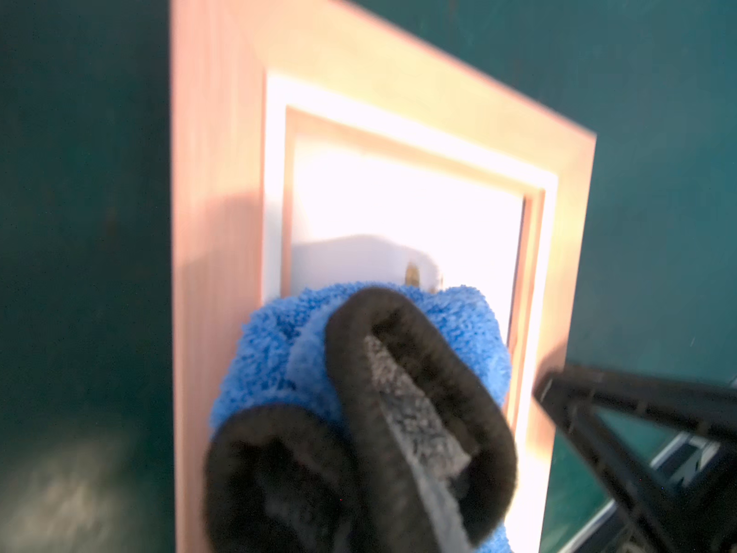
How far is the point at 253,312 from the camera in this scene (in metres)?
0.073

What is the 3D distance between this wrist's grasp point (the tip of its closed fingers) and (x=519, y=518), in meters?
0.108

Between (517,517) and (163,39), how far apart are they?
0.215 metres

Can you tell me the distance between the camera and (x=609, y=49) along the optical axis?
0.144m

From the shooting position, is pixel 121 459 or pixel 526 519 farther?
pixel 526 519

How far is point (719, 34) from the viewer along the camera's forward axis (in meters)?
0.189

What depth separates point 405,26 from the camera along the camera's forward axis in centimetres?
9.9

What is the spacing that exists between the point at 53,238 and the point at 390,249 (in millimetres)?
79

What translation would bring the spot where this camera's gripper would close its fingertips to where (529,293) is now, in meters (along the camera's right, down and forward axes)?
(0.060, -0.046, 0.028)

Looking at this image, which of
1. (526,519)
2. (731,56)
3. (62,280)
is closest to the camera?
(62,280)

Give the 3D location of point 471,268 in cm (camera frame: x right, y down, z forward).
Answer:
(3.8, -0.2, 11.2)

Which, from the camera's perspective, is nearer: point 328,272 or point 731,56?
point 328,272

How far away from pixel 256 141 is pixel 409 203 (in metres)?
0.046

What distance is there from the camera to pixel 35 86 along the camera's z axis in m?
0.067

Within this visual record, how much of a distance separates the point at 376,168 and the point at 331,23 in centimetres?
3.6

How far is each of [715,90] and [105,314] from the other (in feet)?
1.111

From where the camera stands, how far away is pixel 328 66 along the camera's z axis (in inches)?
3.18

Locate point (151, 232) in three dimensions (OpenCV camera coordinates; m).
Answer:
(-0.052, -0.010, 0.077)

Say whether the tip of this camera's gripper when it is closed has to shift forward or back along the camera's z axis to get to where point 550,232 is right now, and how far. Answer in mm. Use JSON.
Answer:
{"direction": "forward", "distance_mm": 28}

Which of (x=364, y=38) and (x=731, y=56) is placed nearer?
(x=364, y=38)

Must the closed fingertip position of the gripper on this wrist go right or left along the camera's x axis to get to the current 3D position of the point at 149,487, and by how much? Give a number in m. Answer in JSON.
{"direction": "left", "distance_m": 0.063}

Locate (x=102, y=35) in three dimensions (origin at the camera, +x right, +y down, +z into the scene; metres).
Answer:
(-0.056, -0.048, 0.070)

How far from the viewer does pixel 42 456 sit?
7.3cm

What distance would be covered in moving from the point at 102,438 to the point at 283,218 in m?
0.067

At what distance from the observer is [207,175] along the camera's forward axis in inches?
2.72

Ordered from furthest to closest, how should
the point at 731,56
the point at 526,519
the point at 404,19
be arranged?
the point at 731,56 → the point at 526,519 → the point at 404,19

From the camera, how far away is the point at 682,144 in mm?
186
